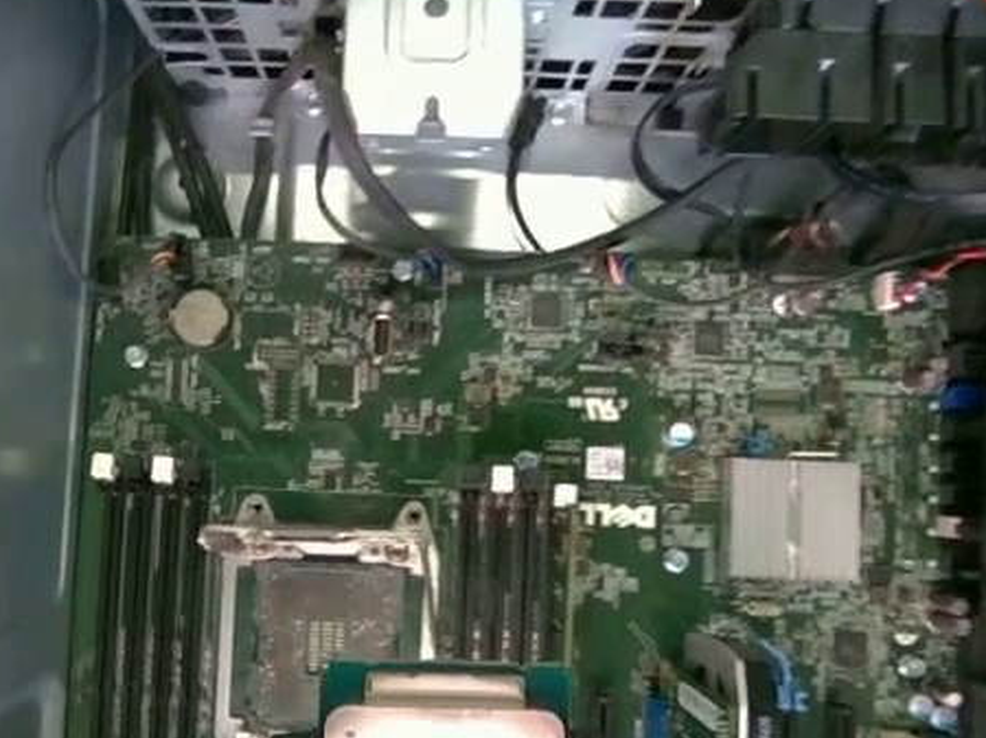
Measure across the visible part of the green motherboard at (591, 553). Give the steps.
True size ≈ 29.8 cm
Edge pixels: (80, 543), (932, 560)
Size in pixels = √((932 − 80)² + (560 − 543)²) = 852 px
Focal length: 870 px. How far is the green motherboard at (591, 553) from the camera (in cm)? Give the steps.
Distance = focal length × true size ÷ size in pixels = 870 × 29.8 ÷ 852 = 30.4 cm
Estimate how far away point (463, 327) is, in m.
0.31
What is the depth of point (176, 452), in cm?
30.8
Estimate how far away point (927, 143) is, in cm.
24.3
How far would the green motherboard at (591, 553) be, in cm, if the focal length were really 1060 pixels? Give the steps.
Distance = focal length × true size ÷ size in pixels = 1060 × 29.8 ÷ 852 = 37.1 cm
